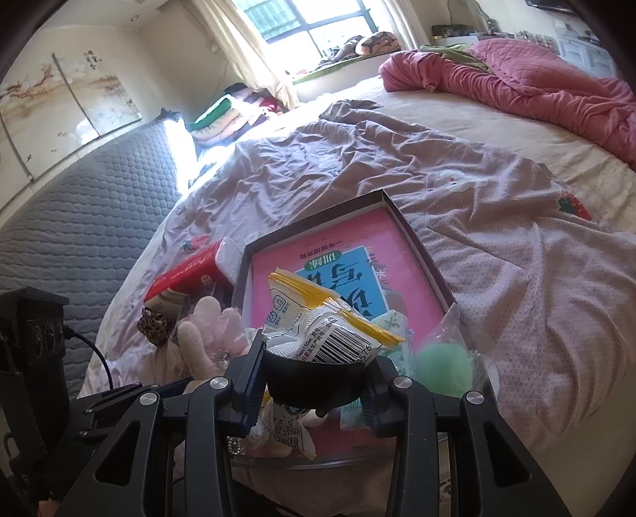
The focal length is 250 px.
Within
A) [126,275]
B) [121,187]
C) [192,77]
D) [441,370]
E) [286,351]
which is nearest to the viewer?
[286,351]

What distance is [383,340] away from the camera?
9.3 cm

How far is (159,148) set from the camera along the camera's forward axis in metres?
1.162

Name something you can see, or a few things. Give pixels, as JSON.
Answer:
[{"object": "window", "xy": [318, 20]}]

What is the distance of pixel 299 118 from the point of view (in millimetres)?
1081

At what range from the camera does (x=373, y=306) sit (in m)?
0.240

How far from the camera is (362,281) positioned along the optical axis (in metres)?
0.266

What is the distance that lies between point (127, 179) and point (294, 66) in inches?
111.96

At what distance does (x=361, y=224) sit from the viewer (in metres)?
0.329

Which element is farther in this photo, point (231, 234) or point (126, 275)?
point (126, 275)

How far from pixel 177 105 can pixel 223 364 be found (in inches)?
110.01

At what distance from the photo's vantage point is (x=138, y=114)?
125.0 cm

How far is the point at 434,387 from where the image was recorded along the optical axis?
0.438 feet

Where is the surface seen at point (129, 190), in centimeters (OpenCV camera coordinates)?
(-87.2, -39.0, 87.6)

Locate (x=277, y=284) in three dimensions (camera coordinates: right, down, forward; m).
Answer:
(-0.018, 0.006, 0.123)

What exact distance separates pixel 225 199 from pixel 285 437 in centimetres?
68.1

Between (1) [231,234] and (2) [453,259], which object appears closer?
(2) [453,259]

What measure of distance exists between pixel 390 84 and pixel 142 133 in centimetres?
143.1
